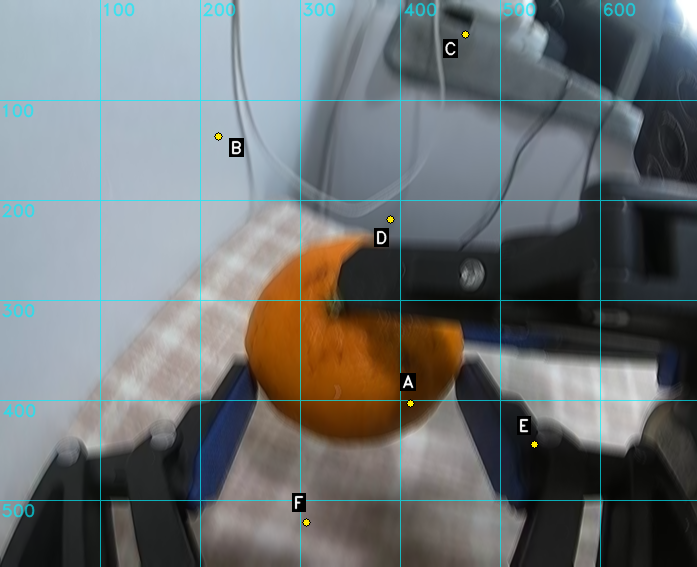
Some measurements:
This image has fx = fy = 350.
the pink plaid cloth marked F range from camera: 129 mm.
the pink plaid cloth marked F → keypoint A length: 85 mm.
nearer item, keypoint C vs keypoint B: Keypoint B.
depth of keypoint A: 97 mm.
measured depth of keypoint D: 471 mm.
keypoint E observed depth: 68 mm.
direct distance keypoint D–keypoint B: 307 mm.
